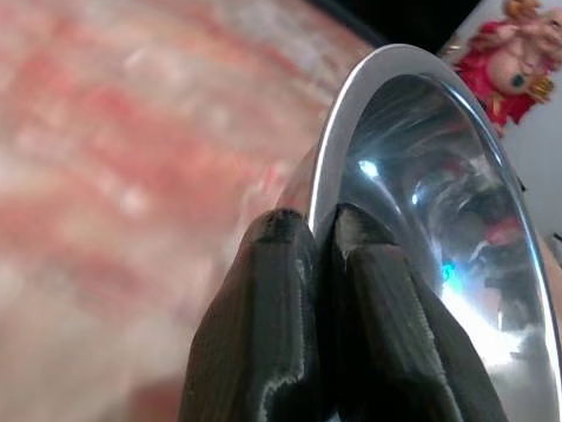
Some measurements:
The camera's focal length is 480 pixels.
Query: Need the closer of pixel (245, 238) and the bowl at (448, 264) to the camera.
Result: pixel (245, 238)
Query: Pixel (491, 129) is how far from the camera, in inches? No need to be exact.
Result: around 7 in
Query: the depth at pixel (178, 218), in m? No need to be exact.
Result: around 0.23 m
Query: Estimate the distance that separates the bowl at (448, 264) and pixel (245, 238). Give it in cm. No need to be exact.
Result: around 14 cm
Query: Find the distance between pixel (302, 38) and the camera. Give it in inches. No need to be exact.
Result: around 22 in
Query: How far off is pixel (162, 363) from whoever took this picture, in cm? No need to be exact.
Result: around 17 cm
